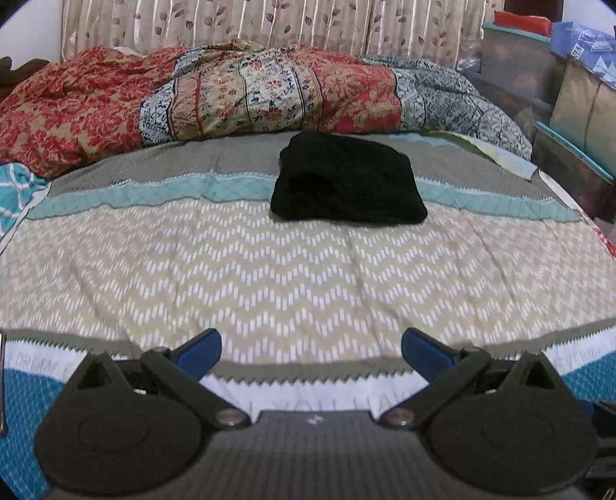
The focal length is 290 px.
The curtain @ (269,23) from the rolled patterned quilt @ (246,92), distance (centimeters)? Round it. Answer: 71 centimeters
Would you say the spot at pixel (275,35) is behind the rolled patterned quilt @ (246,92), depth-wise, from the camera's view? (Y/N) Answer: Y
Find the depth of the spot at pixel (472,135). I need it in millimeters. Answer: 703 millimeters
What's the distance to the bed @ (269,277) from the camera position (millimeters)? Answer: 330 millimeters
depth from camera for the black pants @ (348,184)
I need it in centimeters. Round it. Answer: 40 centimeters
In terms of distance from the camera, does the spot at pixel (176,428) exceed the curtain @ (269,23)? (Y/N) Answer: N
